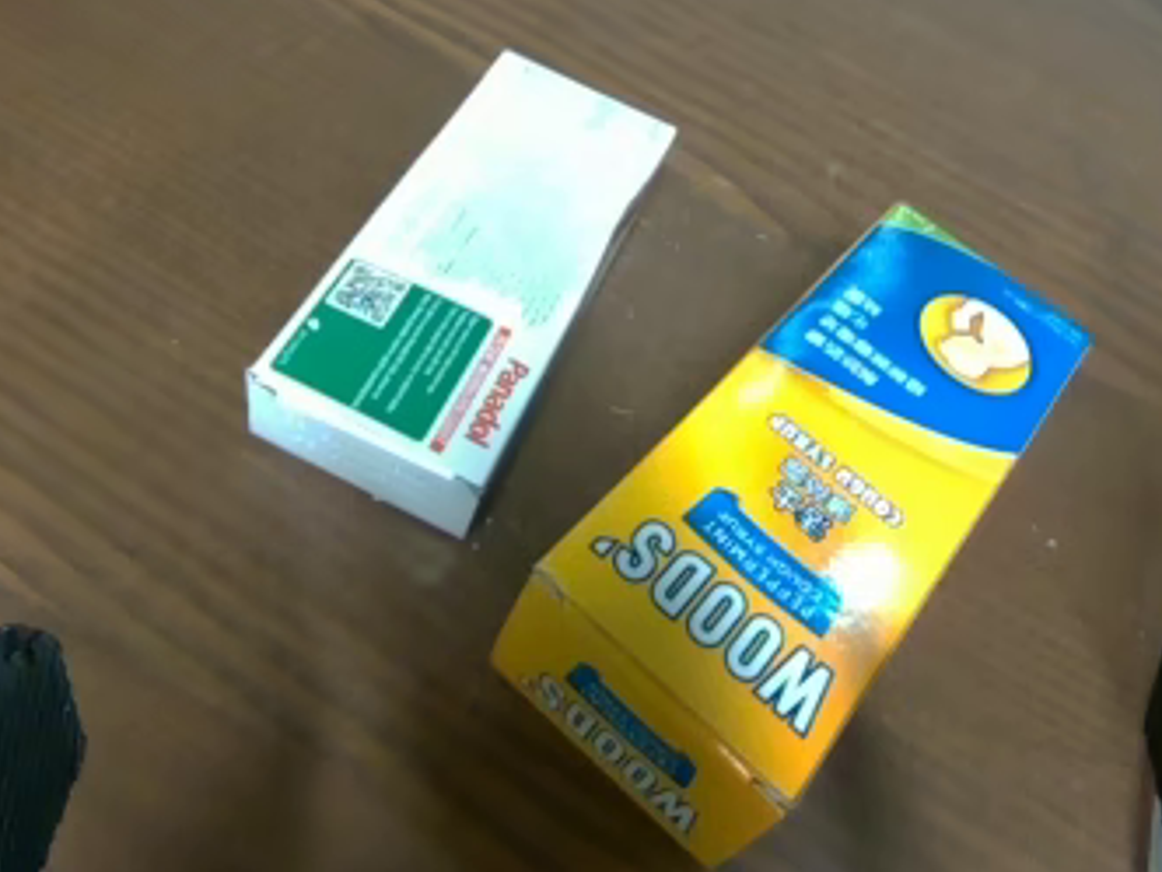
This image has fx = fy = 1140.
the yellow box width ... 0.05 m
